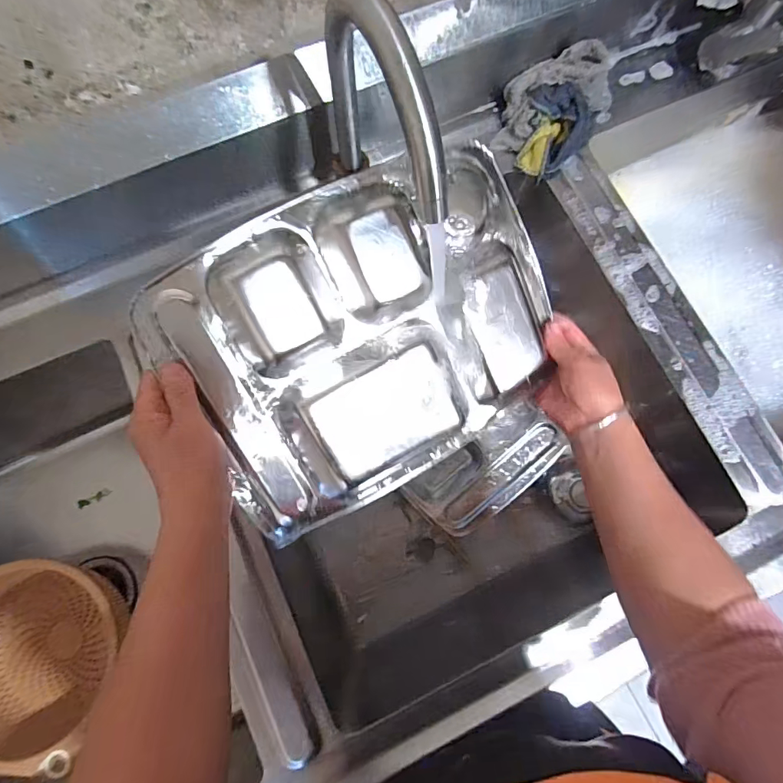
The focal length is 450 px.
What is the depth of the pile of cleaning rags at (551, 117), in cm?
56.3
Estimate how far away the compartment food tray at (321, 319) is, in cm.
39.6
